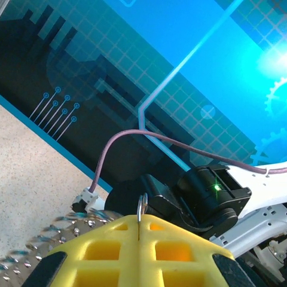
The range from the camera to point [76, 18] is 639 mm.
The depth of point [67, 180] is 615 mm.
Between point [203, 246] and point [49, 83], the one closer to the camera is point [203, 246].
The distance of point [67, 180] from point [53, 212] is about 133 mm.
